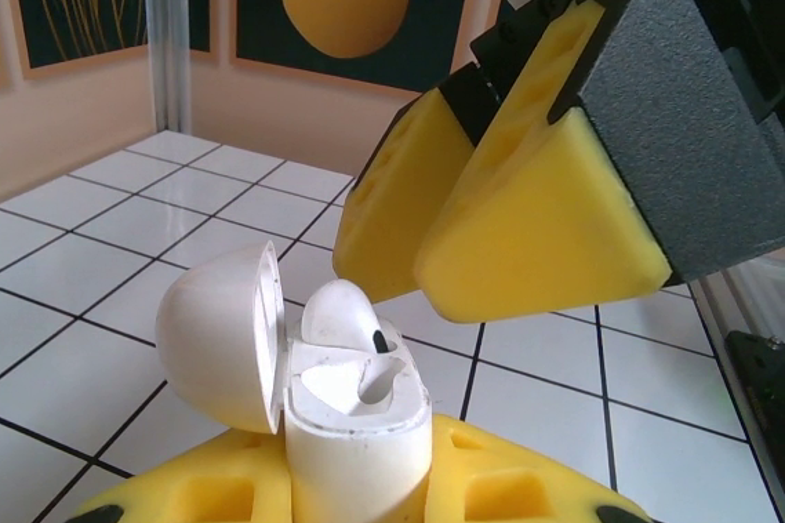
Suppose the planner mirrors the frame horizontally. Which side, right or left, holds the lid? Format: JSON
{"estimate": "right"}
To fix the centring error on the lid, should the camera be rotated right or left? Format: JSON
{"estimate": "left"}
